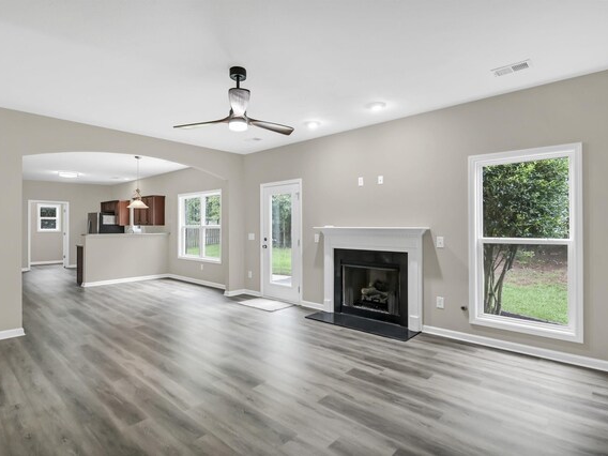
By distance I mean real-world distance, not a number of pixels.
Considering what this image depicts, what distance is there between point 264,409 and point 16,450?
1502mm

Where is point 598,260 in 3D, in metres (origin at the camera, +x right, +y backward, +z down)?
(2.71, -3.20, 0.30)

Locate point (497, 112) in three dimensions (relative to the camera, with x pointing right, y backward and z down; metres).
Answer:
(2.09, -3.75, -1.25)

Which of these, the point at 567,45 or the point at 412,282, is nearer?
the point at 567,45

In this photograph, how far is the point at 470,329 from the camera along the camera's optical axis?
3.93m

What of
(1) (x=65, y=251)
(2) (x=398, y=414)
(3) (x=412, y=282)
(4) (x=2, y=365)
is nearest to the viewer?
(2) (x=398, y=414)

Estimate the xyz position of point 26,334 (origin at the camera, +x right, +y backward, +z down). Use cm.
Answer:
(-339, -411, 130)

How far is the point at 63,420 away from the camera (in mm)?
2318

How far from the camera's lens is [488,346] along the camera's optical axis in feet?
12.4

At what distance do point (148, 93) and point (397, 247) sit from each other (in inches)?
136

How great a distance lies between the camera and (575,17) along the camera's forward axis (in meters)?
2.39

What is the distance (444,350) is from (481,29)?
2.98 m

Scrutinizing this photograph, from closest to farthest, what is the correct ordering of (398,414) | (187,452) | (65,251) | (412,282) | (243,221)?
(187,452) < (398,414) < (412,282) < (243,221) < (65,251)

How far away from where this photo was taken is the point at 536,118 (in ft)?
11.5

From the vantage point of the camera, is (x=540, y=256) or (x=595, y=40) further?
(x=540, y=256)

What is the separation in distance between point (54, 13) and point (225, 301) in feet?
15.4

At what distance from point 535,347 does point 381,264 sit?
1883 mm

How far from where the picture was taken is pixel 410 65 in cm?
307

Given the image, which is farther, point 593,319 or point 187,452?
point 593,319

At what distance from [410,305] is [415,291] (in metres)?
0.20

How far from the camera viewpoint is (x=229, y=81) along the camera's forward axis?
3.37 m

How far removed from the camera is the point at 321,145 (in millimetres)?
5389

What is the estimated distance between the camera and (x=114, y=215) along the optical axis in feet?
31.7
